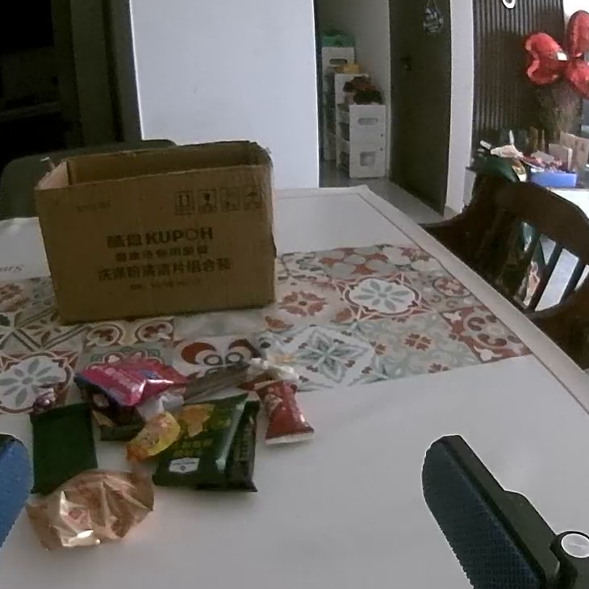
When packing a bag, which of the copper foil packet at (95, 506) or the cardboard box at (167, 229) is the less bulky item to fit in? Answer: The copper foil packet.
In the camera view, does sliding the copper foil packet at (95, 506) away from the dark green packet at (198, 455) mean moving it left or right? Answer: Left.
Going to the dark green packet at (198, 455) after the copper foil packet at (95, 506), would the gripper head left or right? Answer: Right.
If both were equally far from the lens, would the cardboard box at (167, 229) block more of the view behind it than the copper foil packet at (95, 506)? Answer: Yes.
